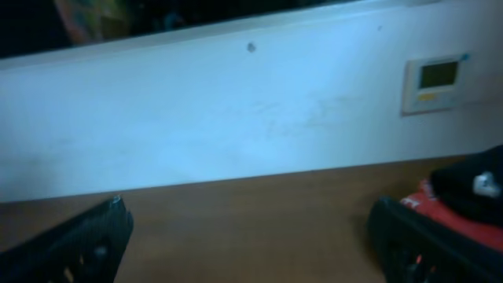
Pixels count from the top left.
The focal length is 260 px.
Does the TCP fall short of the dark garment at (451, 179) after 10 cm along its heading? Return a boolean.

True

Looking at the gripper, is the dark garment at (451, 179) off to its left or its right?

right

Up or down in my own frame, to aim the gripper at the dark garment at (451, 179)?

Down

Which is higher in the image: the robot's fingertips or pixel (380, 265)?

The robot's fingertips

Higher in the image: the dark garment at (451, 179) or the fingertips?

The dark garment at (451, 179)

